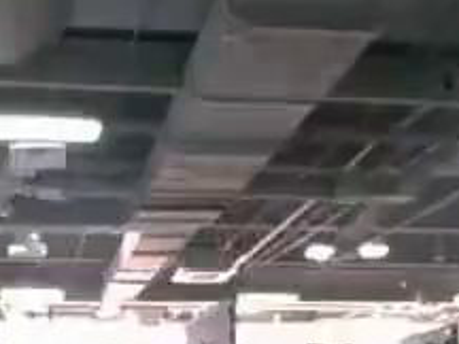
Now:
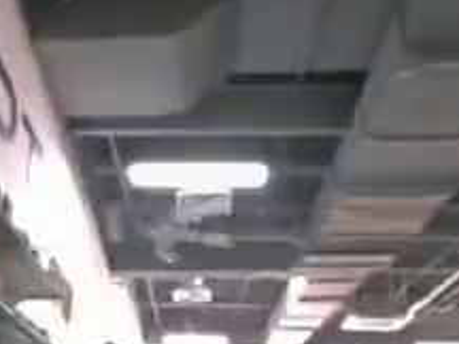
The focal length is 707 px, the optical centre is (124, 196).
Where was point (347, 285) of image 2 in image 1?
[177, 240]
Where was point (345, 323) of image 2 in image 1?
[175, 276]
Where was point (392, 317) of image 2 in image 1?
[218, 270]
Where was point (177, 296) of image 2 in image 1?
[13, 250]
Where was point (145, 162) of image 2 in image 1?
out of view
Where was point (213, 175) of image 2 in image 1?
[48, 129]
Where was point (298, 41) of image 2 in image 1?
out of view
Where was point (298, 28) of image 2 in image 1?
out of view
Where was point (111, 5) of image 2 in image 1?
out of view
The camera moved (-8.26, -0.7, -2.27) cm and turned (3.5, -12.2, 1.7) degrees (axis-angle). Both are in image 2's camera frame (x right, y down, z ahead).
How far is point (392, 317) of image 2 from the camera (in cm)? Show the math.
Same point in image 1: (218, 270)
Lens distortion: small
Corrected for the turn = (218, 270) rotated by (-3.5, 12.2, -1.7) degrees = (383, 314)
Parallax in x = 383 - 392 = -9 px, too small to triangulate
Depth by eye ~ 379.9 cm
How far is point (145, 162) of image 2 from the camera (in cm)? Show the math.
Same point in image 1: out of view, so can't triangulate
Depth by eye ~ 343.2 cm
